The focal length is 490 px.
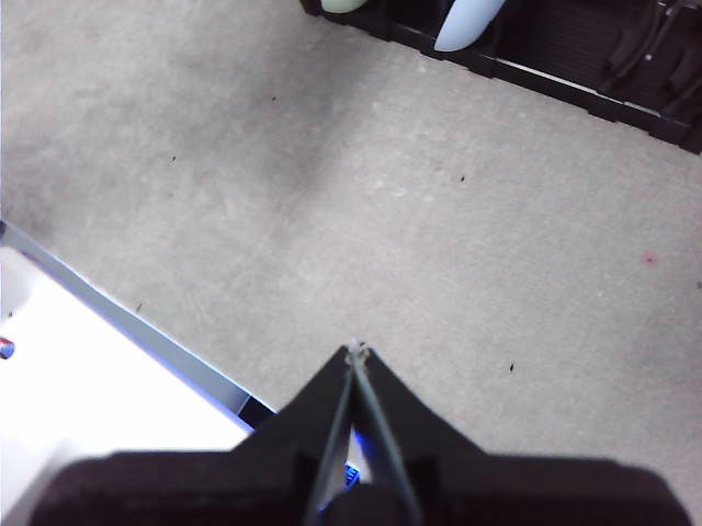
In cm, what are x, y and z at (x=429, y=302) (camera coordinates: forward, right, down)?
(41.6, 5.9, 3.5)

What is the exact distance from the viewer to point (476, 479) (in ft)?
0.181

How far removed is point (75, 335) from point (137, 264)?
9.3 centimetres

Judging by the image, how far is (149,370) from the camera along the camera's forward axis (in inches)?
18.26

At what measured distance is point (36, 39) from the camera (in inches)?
24.93

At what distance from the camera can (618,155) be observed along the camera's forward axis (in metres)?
0.409

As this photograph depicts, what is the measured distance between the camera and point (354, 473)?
1.280 ft

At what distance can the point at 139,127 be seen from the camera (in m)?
0.547

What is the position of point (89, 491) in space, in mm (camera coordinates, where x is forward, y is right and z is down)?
(52, -28, 24)

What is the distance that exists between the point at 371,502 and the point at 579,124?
1.404 ft

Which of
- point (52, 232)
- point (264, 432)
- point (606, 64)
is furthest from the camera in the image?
point (52, 232)

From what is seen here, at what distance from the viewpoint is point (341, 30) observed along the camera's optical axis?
515 millimetres

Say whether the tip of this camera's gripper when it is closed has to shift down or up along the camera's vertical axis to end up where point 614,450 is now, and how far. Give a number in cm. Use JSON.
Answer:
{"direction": "down", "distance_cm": 10.9}

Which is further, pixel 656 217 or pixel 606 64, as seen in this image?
pixel 606 64

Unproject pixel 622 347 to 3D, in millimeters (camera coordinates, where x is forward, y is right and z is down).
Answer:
(370, 195, 65)

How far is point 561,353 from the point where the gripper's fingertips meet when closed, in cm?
29.4

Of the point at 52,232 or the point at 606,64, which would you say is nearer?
the point at 606,64

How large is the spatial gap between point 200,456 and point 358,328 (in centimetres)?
37.1

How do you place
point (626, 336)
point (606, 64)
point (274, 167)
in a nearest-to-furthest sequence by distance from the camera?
point (626, 336), point (606, 64), point (274, 167)

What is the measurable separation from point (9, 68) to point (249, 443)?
75.3 cm

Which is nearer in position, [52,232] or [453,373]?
[453,373]

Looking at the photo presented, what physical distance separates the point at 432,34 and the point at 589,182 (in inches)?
7.73

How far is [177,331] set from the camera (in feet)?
1.533

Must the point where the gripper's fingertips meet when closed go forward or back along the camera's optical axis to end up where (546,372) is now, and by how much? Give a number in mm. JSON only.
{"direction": "forward", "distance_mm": 245}

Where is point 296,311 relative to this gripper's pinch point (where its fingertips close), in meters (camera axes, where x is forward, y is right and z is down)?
(0.310, -0.057, 0.020)

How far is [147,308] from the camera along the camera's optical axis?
1.581 ft

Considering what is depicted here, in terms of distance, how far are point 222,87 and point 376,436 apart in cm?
51.4
